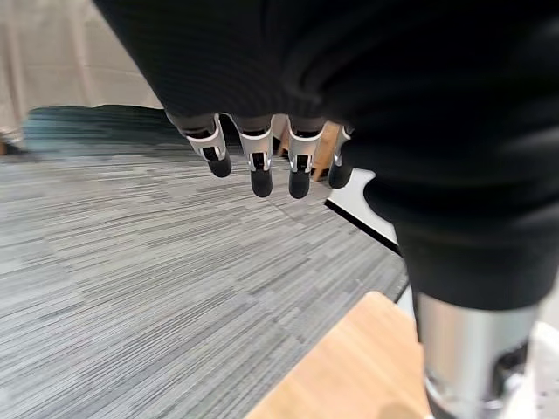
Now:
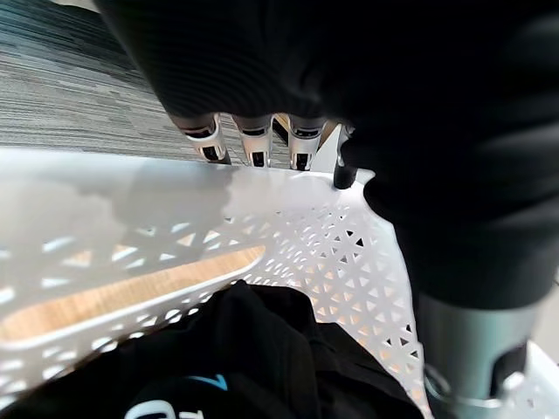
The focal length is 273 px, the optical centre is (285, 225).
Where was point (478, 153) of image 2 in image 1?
on the gripper
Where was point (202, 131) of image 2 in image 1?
on the gripper
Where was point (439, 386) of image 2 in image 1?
on the gripper
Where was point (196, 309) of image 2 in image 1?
out of view
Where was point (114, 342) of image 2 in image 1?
out of view
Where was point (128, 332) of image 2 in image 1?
out of view
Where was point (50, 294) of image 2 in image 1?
out of view
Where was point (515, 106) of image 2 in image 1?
on the gripper
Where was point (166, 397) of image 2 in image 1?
out of view
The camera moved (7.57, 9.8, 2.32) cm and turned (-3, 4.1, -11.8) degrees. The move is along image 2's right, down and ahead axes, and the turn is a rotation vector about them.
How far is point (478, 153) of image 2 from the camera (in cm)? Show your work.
In image 1: it moves with the camera, so can't triangulate
Estimated depth ≈ 4.5 cm
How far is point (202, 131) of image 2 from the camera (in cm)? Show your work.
In image 1: it moves with the camera, so can't triangulate
Estimated depth ≈ 11.3 cm
